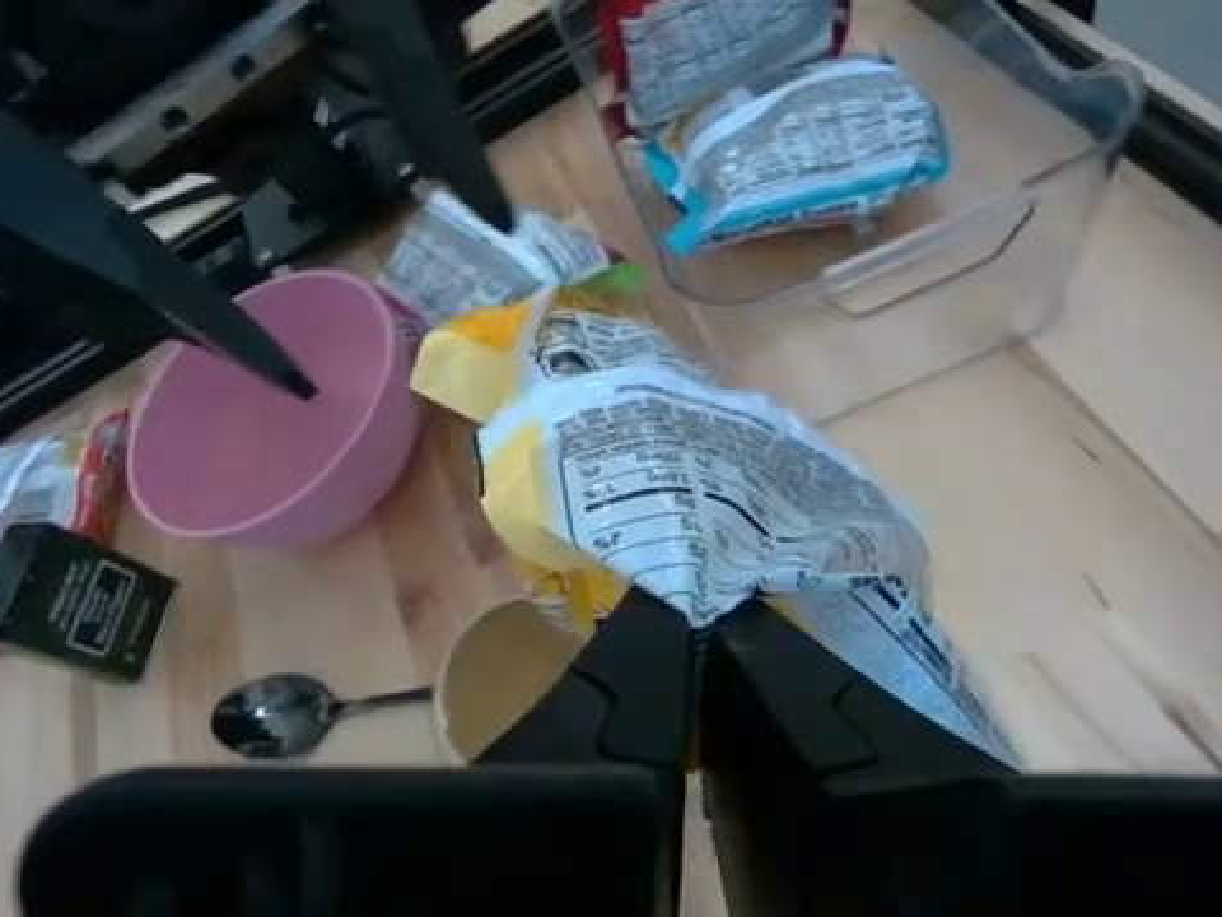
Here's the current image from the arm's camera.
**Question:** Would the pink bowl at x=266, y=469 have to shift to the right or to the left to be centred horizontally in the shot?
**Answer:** right

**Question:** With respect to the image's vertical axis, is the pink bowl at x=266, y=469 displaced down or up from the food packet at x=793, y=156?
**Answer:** down

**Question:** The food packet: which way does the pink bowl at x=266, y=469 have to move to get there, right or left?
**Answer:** right

